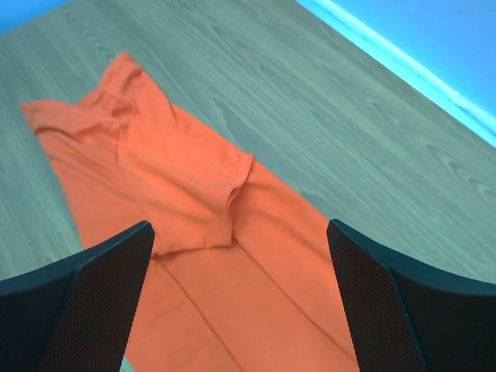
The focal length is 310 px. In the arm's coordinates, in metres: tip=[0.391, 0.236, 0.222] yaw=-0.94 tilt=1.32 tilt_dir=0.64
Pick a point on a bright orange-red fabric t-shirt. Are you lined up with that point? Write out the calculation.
Bright orange-red fabric t-shirt: pixel (240, 294)
Spot straight below the gripper: (247, 287)
Gap right in the image ~ -0.008 m
Gap up in the image ~ -0.007 m
Image right, in the arm's axes = (cos(yaw), sin(yaw)) = (cos(-0.94), sin(-0.94)) = (0.590, -0.808)
Image up, in the arm's axes = (-sin(yaw), cos(yaw)) = (0.808, 0.590)
Move = gap right * image right + gap up * image up = -0.008 * (0.590, -0.808) + (-0.007) * (0.808, 0.590) = (-0.010, 0.002) m
Target = tip + move = (0.391, 0.236) + (-0.010, 0.002) = (0.381, 0.238) m
Length of the move = sqrt((-0.010)**2 + 0.002**2) = 0.010 m
Lined up (within 0.02 m)? 0.010 < 0.02, so yes
